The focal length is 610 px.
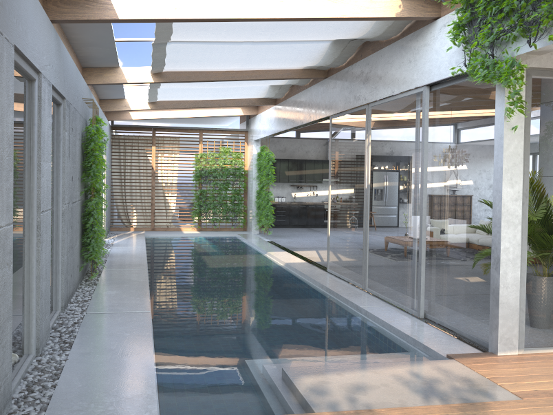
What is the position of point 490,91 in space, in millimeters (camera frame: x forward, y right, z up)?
(5947, 2087, 1126)

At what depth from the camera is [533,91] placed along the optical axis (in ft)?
18.6

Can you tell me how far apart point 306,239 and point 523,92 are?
37.1 feet

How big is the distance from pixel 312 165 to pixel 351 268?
11.3m

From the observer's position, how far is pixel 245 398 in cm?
468

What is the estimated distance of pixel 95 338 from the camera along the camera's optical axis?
6.01 meters

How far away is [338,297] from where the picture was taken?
8722mm

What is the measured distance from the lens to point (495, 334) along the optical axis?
570 cm

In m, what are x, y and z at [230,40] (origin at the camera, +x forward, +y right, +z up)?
(8.47, -0.64, 2.33)

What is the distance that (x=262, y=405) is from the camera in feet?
14.9

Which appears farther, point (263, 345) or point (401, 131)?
point (401, 131)

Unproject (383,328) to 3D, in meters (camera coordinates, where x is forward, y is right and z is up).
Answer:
(6.97, 1.21, -1.37)

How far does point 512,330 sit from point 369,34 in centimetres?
416

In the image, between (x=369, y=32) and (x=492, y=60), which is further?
(x=369, y=32)

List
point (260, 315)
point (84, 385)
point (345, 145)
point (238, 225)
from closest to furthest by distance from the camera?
point (84, 385)
point (260, 315)
point (345, 145)
point (238, 225)

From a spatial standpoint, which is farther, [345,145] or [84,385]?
[345,145]

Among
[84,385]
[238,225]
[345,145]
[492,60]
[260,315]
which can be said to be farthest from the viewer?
[238,225]

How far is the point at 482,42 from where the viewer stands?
18.5ft

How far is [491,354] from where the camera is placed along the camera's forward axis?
5678mm

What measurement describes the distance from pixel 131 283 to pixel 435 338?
15.6 feet

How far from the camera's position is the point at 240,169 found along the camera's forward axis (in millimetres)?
18526

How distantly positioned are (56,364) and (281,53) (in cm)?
580

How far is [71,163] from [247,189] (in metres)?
11.3
